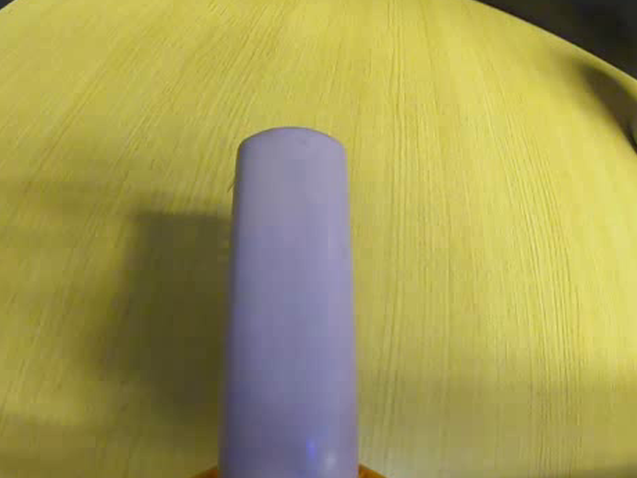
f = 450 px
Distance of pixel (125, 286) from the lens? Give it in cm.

23

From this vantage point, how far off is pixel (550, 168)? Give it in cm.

38

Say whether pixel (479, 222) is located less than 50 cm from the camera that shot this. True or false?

true

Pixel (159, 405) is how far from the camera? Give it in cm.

20

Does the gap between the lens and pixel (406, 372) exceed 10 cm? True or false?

true

